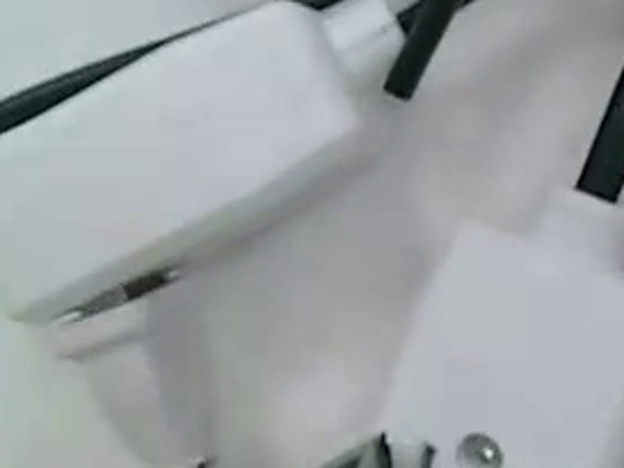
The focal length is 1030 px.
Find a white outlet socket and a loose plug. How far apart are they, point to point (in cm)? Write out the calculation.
White outlet socket: pixel (520, 398), depth ≈ 11.8 cm
Loose plug: pixel (156, 160), depth ≈ 11.8 cm
Offset across the image ≈ 5.0 cm
Depth offset = 11.8 - 11.8 = 0.0 cm
Straight-line distance = sqrt(offset across the image^2 + depth offset^2) = sqrt(5.0^2 + 0.0^2) = 5.0 cm
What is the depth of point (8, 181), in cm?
12.3
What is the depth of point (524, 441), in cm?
11.8
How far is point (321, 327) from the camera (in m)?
0.146
